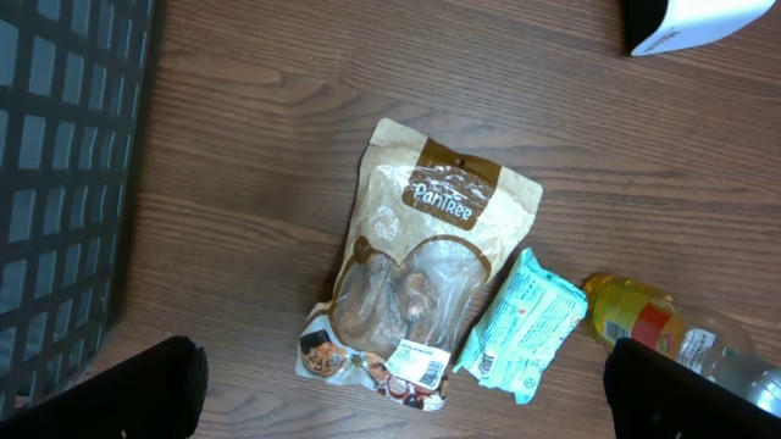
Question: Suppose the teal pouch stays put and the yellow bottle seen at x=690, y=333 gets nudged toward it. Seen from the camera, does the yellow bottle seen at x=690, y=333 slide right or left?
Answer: Left

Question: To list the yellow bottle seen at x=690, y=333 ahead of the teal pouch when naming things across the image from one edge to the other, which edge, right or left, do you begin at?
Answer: Right

